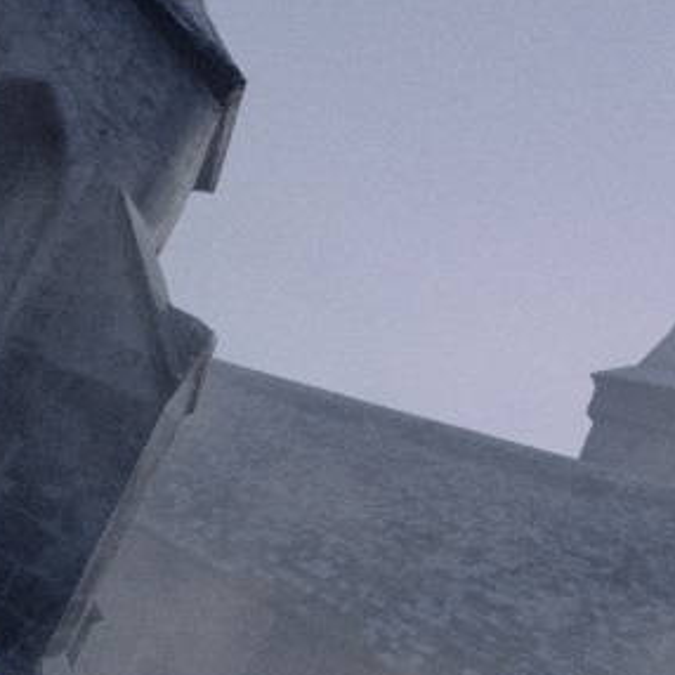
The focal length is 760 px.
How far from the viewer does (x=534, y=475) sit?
20289 millimetres

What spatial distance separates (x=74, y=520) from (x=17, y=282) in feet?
6.35

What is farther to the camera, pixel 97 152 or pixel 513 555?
pixel 513 555

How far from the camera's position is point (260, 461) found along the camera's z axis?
2108 cm

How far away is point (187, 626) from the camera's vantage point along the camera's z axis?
15974 millimetres

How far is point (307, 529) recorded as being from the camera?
57.9 feet

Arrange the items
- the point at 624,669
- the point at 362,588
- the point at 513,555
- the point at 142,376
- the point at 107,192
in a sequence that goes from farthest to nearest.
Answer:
1. the point at 513,555
2. the point at 362,588
3. the point at 624,669
4. the point at 107,192
5. the point at 142,376

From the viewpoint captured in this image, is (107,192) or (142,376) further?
(107,192)

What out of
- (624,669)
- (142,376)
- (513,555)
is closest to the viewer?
(142,376)

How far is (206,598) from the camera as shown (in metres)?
16.1

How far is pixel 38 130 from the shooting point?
572 centimetres

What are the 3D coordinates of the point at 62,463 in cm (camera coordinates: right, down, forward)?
(-218, 100, 561)

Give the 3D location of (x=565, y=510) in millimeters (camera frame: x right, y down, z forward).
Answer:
(5045, 4097, 18567)

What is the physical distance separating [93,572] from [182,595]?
1174cm

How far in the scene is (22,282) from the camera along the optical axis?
5676 mm

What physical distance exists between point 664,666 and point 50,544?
11834 millimetres

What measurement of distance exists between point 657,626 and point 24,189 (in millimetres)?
13549

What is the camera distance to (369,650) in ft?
45.3

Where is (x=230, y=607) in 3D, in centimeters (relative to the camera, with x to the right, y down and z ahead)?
(-236, 583, 1569)

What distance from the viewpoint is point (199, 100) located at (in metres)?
6.82

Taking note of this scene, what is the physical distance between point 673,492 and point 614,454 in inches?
502

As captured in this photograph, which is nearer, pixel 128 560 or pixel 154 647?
pixel 154 647

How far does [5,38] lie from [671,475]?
1200 inches
